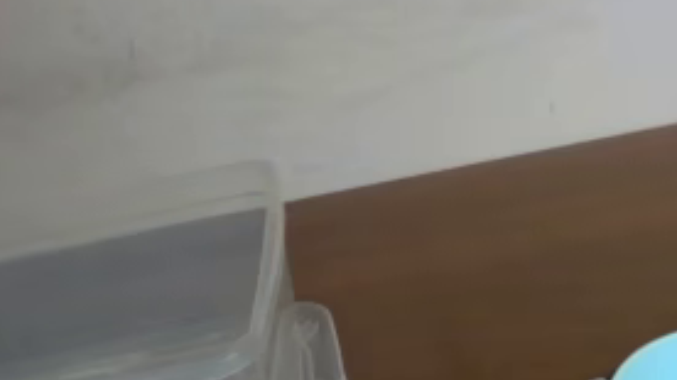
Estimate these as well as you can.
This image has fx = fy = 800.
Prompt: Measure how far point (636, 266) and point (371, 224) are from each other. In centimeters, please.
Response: My estimate is 19.1 centimeters.

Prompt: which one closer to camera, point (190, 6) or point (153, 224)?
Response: Point (153, 224) is closer to the camera.

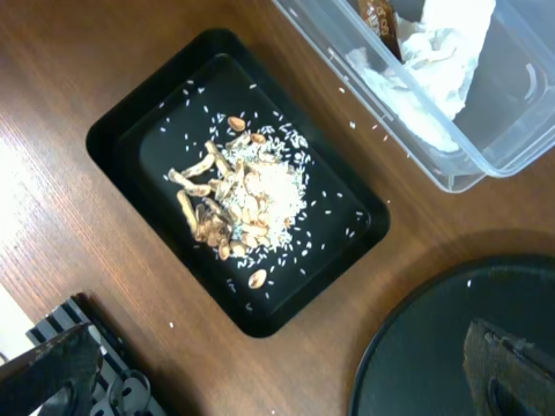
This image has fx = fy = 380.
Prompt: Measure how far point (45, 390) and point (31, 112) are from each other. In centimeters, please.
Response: My estimate is 42.7 centimeters.

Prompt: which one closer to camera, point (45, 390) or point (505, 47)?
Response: Point (45, 390) is closer to the camera.

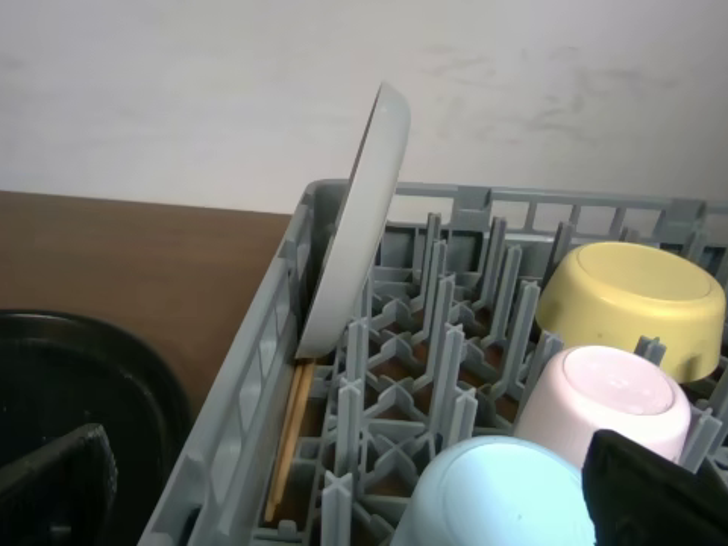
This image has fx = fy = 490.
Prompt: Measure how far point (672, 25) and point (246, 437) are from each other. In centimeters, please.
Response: My estimate is 60.1 centimeters.

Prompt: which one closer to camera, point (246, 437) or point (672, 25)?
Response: Point (246, 437) is closer to the camera.

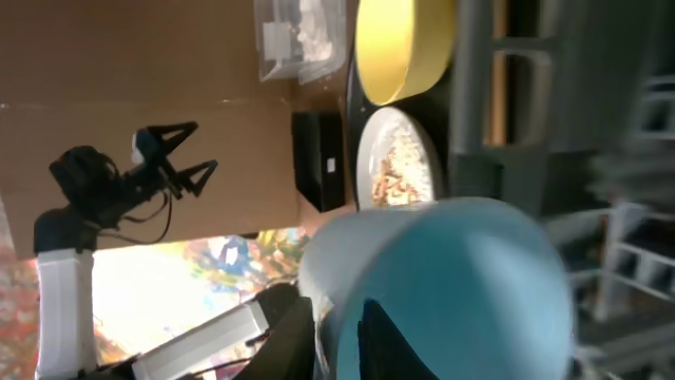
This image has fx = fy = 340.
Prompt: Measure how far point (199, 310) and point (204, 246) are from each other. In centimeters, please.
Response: My estimate is 52.3 centimeters.

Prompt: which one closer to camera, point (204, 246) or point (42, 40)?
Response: Point (42, 40) is closer to the camera.

